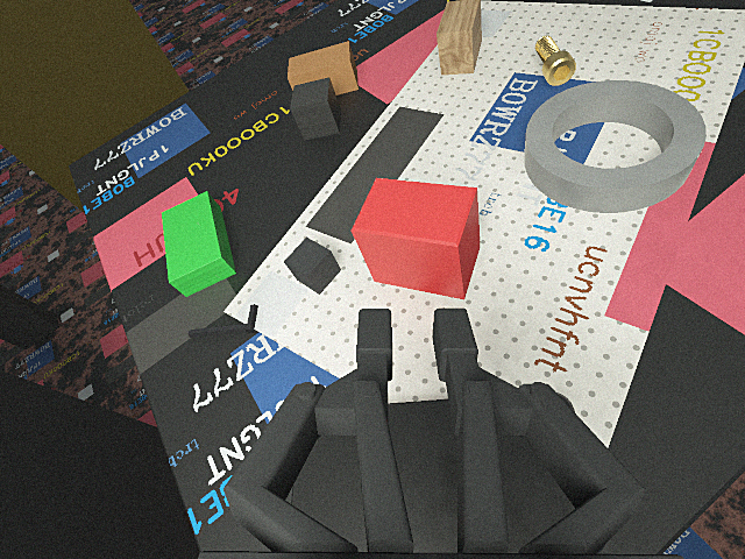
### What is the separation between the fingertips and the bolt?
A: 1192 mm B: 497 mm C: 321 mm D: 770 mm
C

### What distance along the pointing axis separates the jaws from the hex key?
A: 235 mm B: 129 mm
B

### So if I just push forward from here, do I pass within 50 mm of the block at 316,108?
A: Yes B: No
B

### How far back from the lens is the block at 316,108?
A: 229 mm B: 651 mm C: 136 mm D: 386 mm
D

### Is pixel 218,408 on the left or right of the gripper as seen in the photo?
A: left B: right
A

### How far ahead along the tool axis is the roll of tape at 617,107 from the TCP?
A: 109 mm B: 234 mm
B

